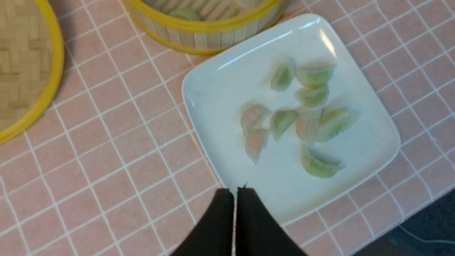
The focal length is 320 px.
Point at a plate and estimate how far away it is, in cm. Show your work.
Pixel: (226, 84)
Edges: (243, 42), (335, 199)
Apparent size = sqrt((335 - 243)^2 + (199 - 42)^2) = 182 px
Real size ≈ 24.0 cm
Depth = focal length * real size / apparent size = 320 * 24.0 / 182 = 42.2 cm
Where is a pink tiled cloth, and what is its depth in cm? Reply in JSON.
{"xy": [109, 180], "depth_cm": 41.5}
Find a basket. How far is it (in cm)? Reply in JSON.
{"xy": [231, 24], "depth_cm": 39.4}
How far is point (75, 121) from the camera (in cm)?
43.1
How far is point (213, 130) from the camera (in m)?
0.427
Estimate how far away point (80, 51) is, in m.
0.453
